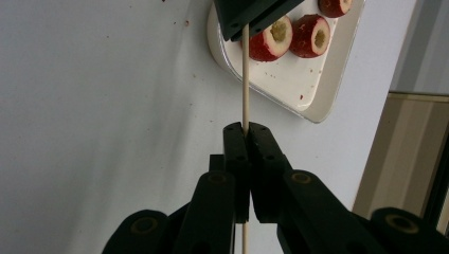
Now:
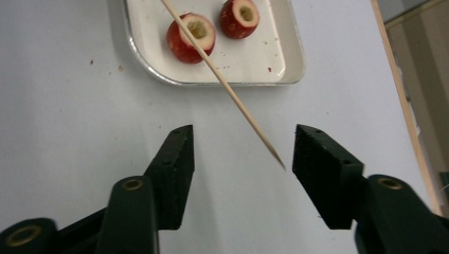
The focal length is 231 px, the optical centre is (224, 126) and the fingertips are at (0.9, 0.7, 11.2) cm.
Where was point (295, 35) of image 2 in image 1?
[338, 78]
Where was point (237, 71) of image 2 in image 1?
[279, 85]
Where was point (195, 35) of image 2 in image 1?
[272, 34]
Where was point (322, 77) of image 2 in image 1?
[329, 124]
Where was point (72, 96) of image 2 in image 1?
[126, 27]
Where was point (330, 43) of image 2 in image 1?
[350, 97]
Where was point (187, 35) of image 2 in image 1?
[269, 31]
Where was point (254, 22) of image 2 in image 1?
[321, 51]
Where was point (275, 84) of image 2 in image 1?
[300, 114]
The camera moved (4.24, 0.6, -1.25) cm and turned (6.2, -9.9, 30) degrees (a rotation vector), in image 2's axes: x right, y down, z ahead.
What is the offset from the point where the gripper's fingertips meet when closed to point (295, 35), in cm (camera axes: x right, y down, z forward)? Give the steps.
Match in image 1: (338, 78)
Lens distortion: small
With the camera's turn undone = (338, 78) rotated by (-6.2, 9.9, -30) degrees = (349, 35)
Shift in x = 349 - 295 = 54 px
Pixels from centre = 349 - 224 = 125 px
Depth = (focal length × move right - pixels from centre × move ahead) / shift = (231 × 4.24 - 125 × (-1.25)) / 54 = (979.44 - (-156.25)) / 54 = 1135.69 / 54 = 21.0 cm
Right of the camera = (x - centre x) × depth / focal length = (295 - 224) × 21.0 / 231 = 6.5 cm
Down from the camera = (y - centre y) × depth / focal length = (35 - 126) × 21.0 / 231 = -8.3 cm
From the fingertips = (right, down, depth) - fingertips = (6.5, -8.3, 21.0) - (0.9, 0.7, 11.2) = (5.6, -9.0, 9.8) cm
Would closing now pinch that exact spot? no
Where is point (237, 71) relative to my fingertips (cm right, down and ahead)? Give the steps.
Match in image 1: (279, 85)
Lens distortion: small
With the camera's turn undone = (279, 85) rotated by (-6.2, 9.9, -30) degrees = (297, 75)
Shift in x = 297 - 237 = 60 px
Pixels from centre = 297 - 224 = 73 px
Depth = (focal length × move right - pixels from centre × move ahead) / shift = (231 × 4.24 - 73 × (-1.25)) / 60 = (979.44 - (-91.25)) / 60 = 1070.69 / 60 = 17.8 cm
Right of the camera = (x - centre x) × depth / focal length = (237 - 224) × 17.8 / 231 = 1.0 cm
Down from the camera = (y - centre y) × depth / focal length = (71 - 126) × 17.8 / 231 = -4.2 cm
From the fingertips = (right, down, depth) - fingertips = (1.0, -4.2, 17.8) - (0.9, 0.7, 11.2) = (0.1, -4.9, 6.6) cm
Would closing now pinch that exact spot? no
